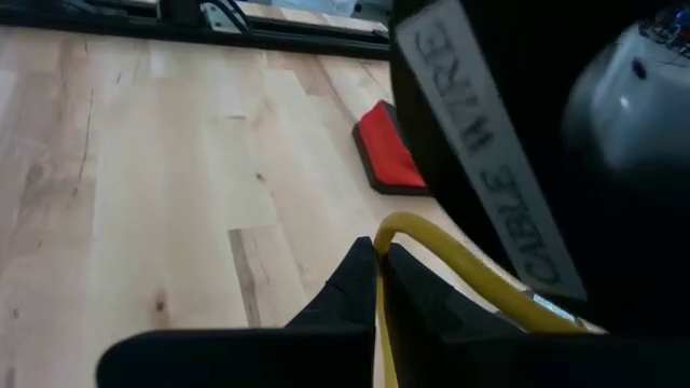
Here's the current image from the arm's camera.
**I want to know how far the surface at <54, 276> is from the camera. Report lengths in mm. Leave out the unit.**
218

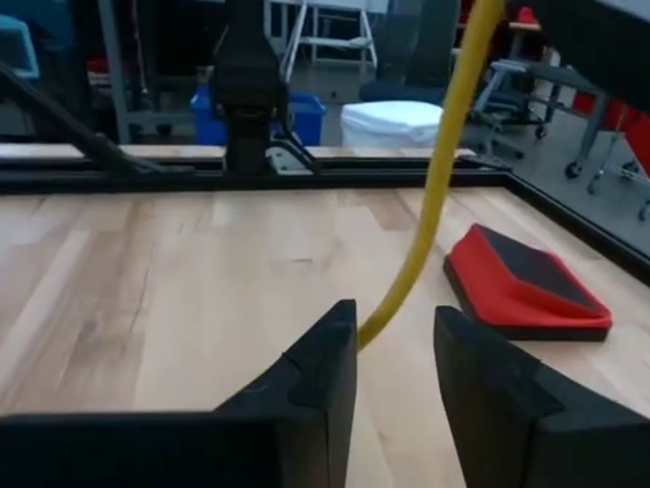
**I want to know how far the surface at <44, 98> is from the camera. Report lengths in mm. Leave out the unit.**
469

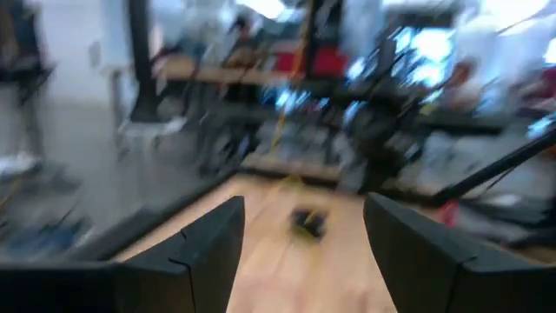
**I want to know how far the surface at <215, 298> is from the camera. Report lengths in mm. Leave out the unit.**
72

